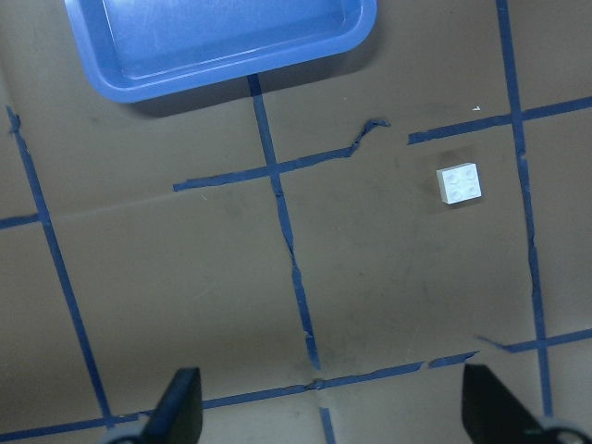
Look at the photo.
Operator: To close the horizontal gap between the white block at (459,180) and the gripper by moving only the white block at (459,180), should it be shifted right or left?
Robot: left
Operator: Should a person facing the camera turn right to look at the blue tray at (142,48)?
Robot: yes
